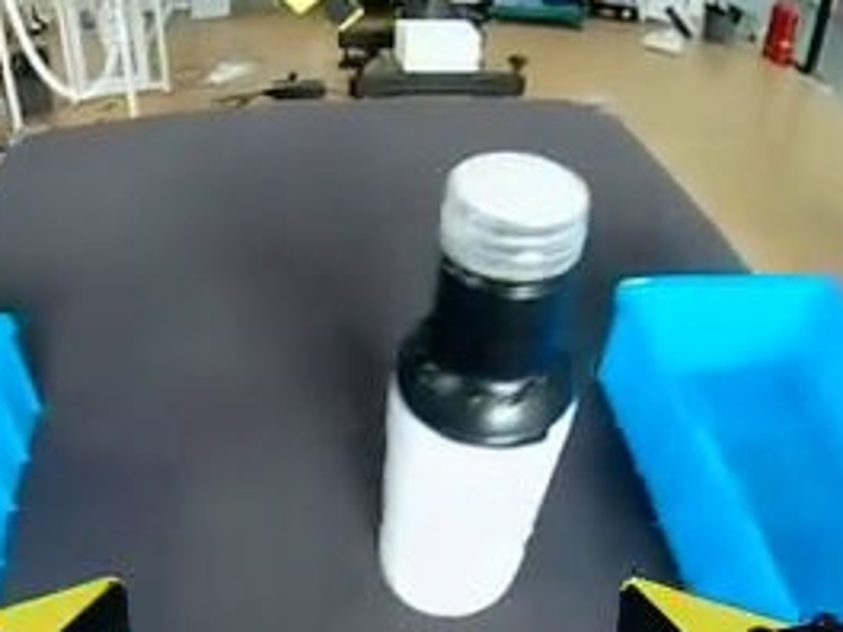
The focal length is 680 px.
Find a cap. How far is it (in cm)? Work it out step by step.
Position in the image: (515, 209)
Edges: (442, 210), (585, 224)
Size in pixels = sqrt((585 - 442)^2 + (224 - 210)^2) = 144 px
Real size: about 3.9 cm
Depth = focal length * real size / size in pixels = 680 * 3.9 / 144 = 18.4 cm
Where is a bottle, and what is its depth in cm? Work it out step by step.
Position in the image: (480, 410)
Edges: (396, 361), (571, 411)
Size in pixels = sqrt((571 - 396)^2 + (411 - 361)^2) = 182 px
Real size: about 6.0 cm
Depth = focal length * real size / size in pixels = 680 * 6.0 / 182 = 22.4 cm
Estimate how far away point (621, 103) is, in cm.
272.6
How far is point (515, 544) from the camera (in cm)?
26.6
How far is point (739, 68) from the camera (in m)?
3.36
